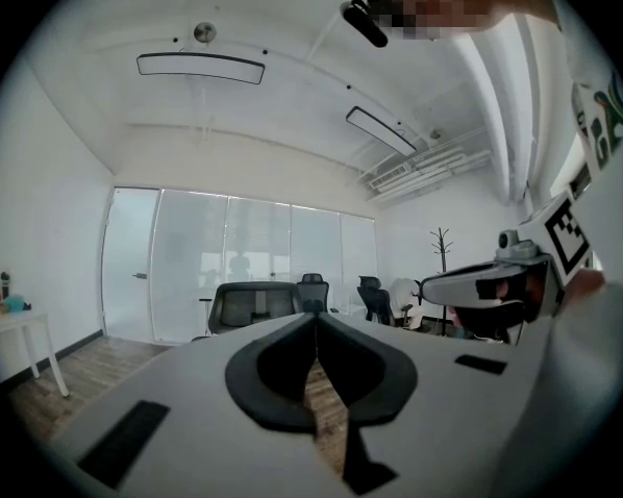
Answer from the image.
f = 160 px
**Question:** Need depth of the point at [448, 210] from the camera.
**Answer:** Estimated at 2.367 m.

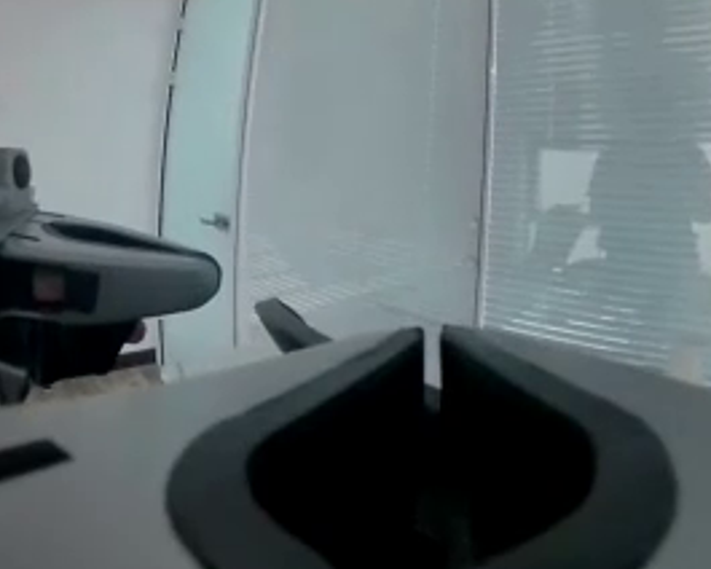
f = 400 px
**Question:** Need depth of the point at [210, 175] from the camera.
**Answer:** Estimated at 1.876 m.

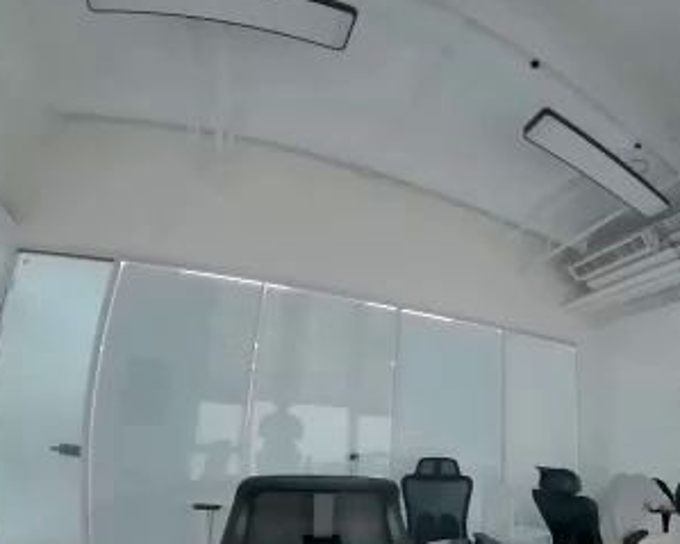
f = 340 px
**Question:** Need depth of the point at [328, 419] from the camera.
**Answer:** Estimated at 2.448 m.

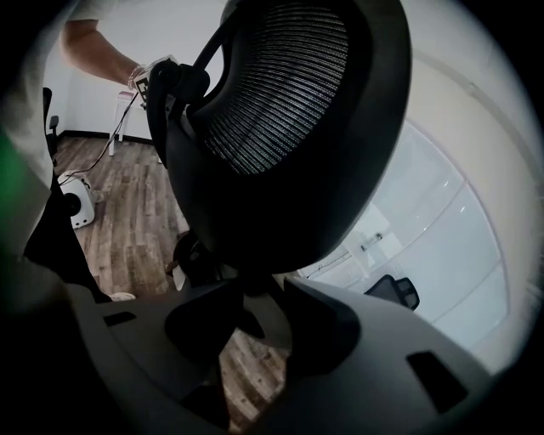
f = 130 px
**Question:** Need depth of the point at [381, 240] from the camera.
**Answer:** Estimated at 1.094 m.

